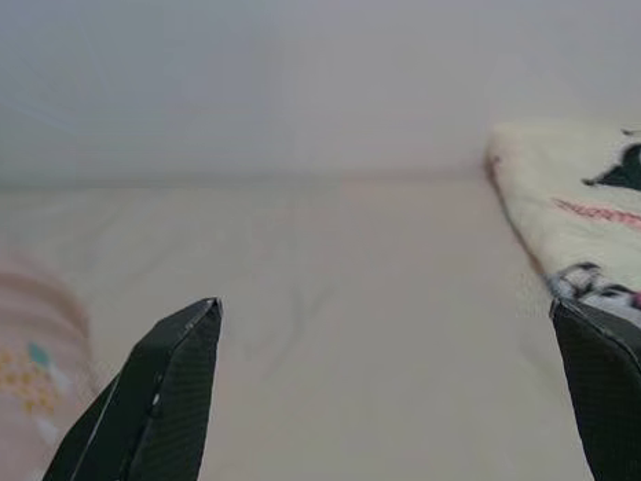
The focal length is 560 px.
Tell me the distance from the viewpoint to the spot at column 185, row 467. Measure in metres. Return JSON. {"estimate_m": 0.085}
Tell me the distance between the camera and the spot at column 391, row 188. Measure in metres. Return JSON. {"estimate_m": 0.986}
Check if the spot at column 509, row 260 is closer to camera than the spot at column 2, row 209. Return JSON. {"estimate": true}
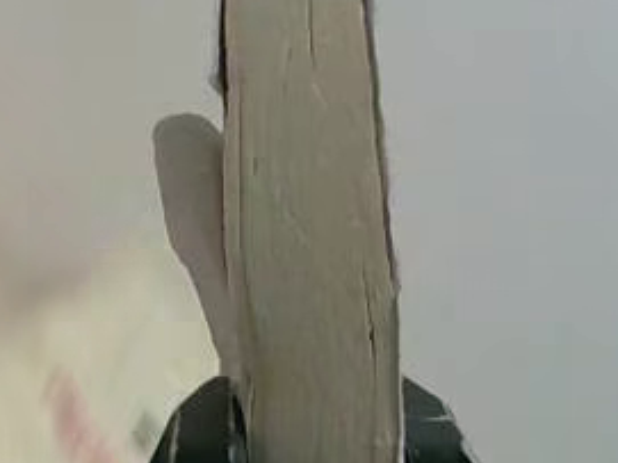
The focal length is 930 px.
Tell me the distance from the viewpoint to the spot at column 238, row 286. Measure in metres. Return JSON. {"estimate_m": 0.087}
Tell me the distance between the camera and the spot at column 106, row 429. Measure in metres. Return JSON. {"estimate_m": 0.628}
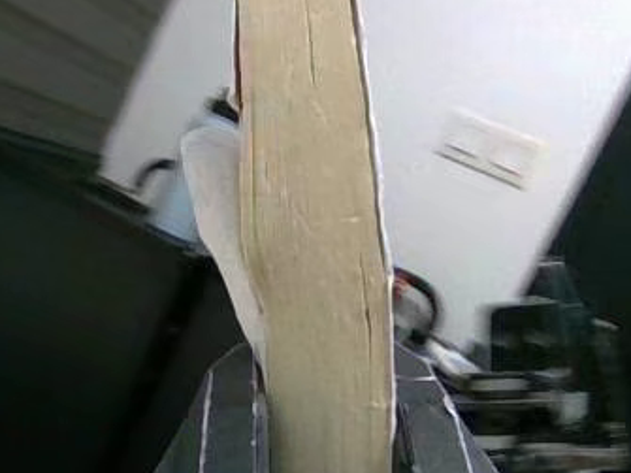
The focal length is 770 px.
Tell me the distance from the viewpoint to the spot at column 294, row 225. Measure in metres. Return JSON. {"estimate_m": 0.092}
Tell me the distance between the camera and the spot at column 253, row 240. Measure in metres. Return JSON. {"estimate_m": 0.092}
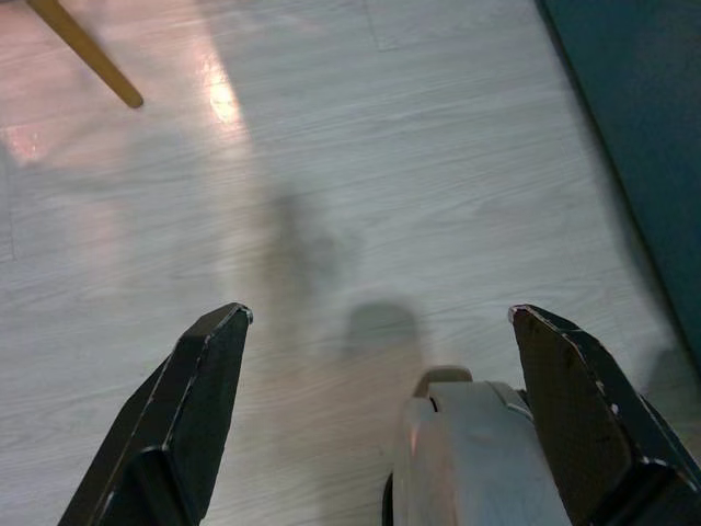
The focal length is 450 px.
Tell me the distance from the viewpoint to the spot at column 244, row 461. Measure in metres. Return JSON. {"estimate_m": 0.500}
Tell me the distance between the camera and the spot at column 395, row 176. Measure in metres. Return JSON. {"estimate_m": 0.576}
